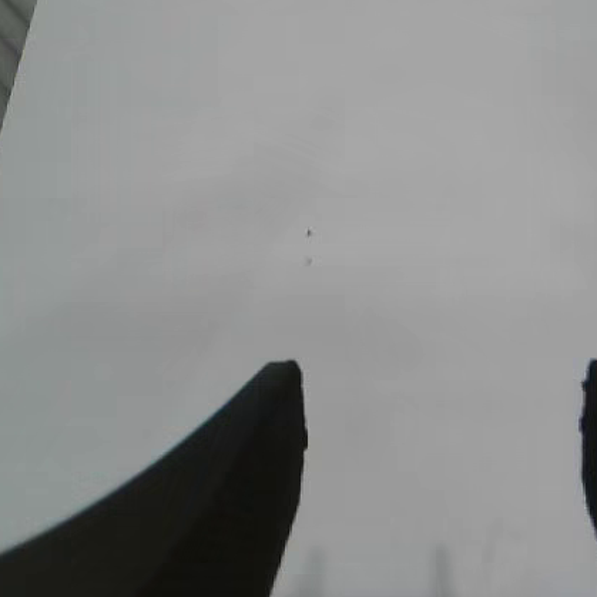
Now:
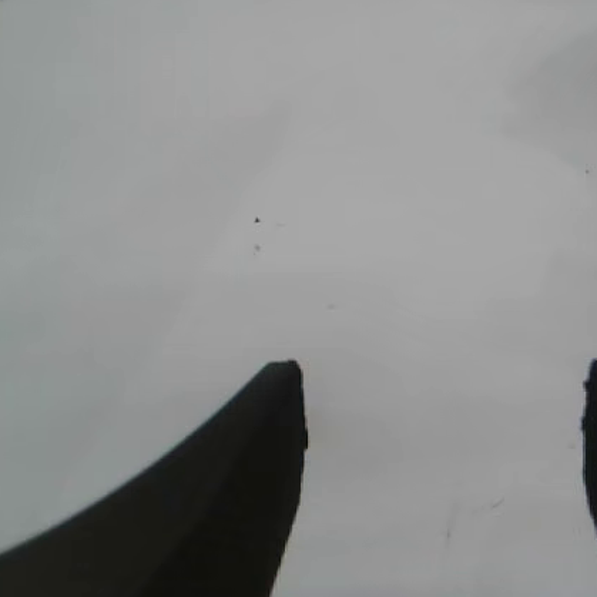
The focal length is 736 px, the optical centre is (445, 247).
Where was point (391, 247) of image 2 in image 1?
[436, 265]
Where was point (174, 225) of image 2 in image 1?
[225, 231]
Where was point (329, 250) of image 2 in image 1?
[376, 265]
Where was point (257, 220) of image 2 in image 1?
[308, 232]
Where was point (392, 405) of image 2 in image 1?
[433, 431]
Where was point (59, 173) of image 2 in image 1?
[114, 169]
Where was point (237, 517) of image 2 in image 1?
on the gripper
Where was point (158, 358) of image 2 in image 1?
[211, 369]
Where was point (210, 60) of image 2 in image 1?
[260, 51]
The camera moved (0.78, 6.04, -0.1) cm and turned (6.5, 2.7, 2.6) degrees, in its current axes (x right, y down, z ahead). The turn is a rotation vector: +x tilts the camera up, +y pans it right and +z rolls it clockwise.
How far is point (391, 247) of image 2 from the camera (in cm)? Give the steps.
In image 1: (436, 265)
Lens distortion: small
Corrected for the turn = (436, 265) rotated by (-6.5, -2.7, -2.6) degrees = (404, 350)
Disparity in y = 350 - 247 = 103 px
Pixels from centre = 350 - 247 = 103 px
Depth = (focal length * move down - pixels from centre * move ahead) / disparity = (736 * 6.04 - 103 * (-0.1)) / 103 = (4445.44 - (-10.3)) / 103 = 4455.74 / 103 = 43.3 cm
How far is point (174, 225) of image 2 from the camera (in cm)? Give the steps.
In image 1: (225, 231)
Lens distortion: small
Corrected for the turn = (225, 231) rotated by (-6.5, -2.7, -2.6) degrees = (187, 326)
Disparity in y = 326 - 225 = 101 px
Pixels from centre = 326 - 247 = 79 px
Depth = (focal length * move down - pixels from centre * move ahead) / disparity = (736 * 6.04 - 79 * (-0.1)) / 101 = (4445.44 - (-7.9)) / 101 = 4453.34 / 101 = 44.1 cm
